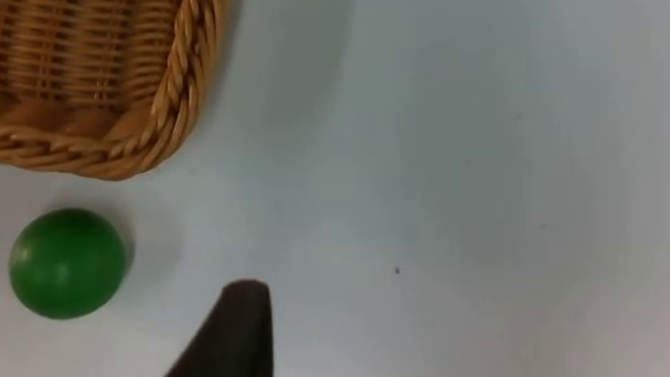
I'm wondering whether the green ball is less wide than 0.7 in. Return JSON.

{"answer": false}

